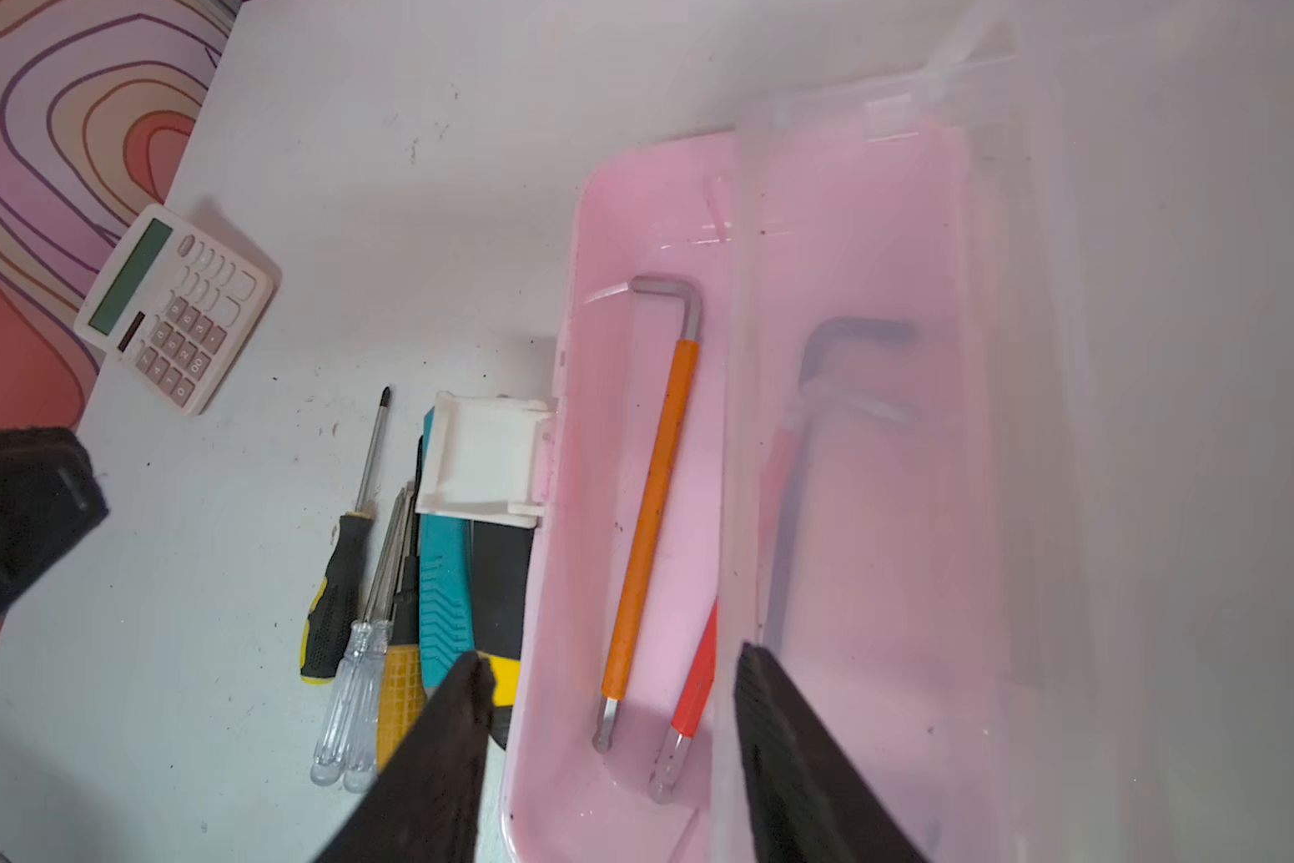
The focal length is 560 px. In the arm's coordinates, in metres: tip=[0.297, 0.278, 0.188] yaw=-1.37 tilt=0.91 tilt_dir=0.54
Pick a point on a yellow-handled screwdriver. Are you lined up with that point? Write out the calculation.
Yellow-handled screwdriver: at (337, 603)
Where the gripper would land, going straight down: (753, 625)
Offset right in the picture ≈ -0.224 m
Offset up in the picture ≈ 0.008 m
Picture right, in the arm's axes = (cos(yaw), sin(yaw)) = (cos(-1.37), sin(-1.37)) = (0.199, -0.980)
Picture up, in the arm's axes = (-sin(yaw), cos(yaw)) = (0.980, 0.199)
Move = offset right × picture right + offset up × picture up = -0.224 × (0.199, -0.980) + 0.008 × (0.980, 0.199) = (-0.037, 0.221) m
New position = tip + move = (0.297, 0.278) + (-0.037, 0.221) = (0.260, 0.499) m
Length of the move = √((-0.037)² + 0.221²) = 0.224 m
Lined up (within 0.02 m)? 0.224 ≥ 0.02, so no
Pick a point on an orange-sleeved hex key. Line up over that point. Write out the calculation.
Orange-sleeved hex key: at (648, 284)
Where the gripper would land, going straight down: (753, 625)
Offset right in the picture ≈ -0.040 m
Offset up in the picture ≈ 0.159 m
Picture right, in the arm's axes = (cos(yaw), sin(yaw)) = (cos(-1.37), sin(-1.37)) = (0.199, -0.980)
Picture up, in the arm's axes = (-sin(yaw), cos(yaw)) = (0.980, 0.199)
Move = offset right × picture right + offset up × picture up = -0.040 × (0.199, -0.980) + 0.159 × (0.980, 0.199) = (0.148, 0.071) m
New position = tip + move = (0.297, 0.278) + (0.148, 0.071) = (0.445, 0.349) m
Length of the move = √(0.148² + 0.071²) = 0.164 m
Lined up before the move (within 0.02 m)? 0.164 ≥ 0.02, so no
